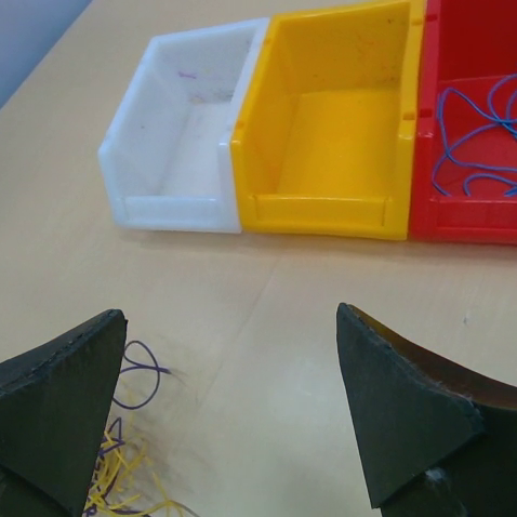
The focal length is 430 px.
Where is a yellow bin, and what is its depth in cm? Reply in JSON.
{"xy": [329, 120], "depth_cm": 38.0}
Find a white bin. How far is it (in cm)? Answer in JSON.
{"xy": [180, 142], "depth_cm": 43.1}
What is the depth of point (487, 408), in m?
0.061
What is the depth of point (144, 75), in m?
0.386
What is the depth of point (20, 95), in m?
0.602
